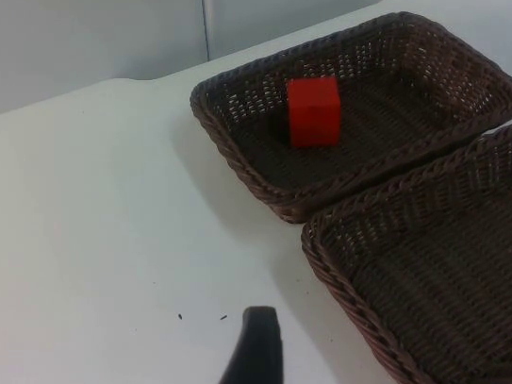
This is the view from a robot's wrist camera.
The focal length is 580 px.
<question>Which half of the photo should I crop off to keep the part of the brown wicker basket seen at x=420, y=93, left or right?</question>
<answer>left</answer>
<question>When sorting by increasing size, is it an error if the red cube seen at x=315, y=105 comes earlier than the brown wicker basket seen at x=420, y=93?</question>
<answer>no</answer>
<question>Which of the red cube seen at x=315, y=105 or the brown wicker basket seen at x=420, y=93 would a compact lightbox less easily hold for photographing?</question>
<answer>the brown wicker basket</answer>
